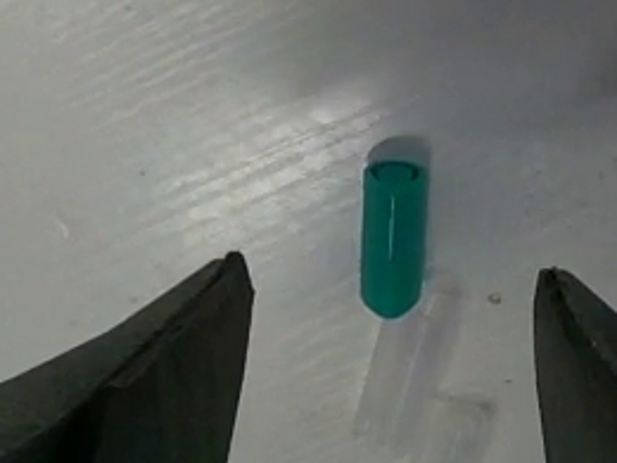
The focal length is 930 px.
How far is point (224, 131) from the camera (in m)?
0.181
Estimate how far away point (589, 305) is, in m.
0.125
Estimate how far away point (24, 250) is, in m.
0.196
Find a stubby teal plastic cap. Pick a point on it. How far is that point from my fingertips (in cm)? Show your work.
Where the fingertips would meet: at (389, 287), depth ~ 14.9 cm
Stubby teal plastic cap: at (395, 184), depth ~ 17.9 cm
Ahead = object depth - fingertip depth = 17.9 - 14.9 = 3.0 cm
Right of the fingertips ~ 0.0 cm
Down from the fingertips ~ -1.6 cm
Total distance = sqrt(ahead**2 + right**2 + down**2) = sqrt(3.0**2 + 0.0**2 + (-1.6)**2) = 3.4 cm
